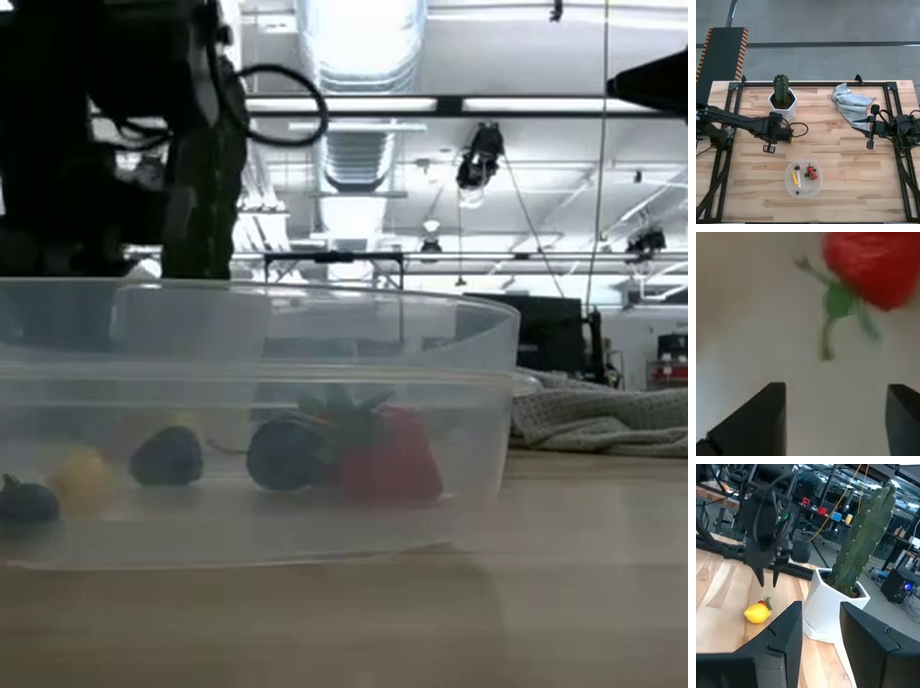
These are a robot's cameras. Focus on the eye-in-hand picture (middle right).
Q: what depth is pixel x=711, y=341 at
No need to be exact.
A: Close to 20 cm.
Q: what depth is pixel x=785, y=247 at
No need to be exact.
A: Close to 17 cm.
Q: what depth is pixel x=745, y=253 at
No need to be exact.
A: Close to 17 cm.
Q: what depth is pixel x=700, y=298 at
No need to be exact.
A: Close to 19 cm.
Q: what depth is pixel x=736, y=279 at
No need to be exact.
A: Close to 18 cm.
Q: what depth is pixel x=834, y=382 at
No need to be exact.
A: Close to 19 cm.
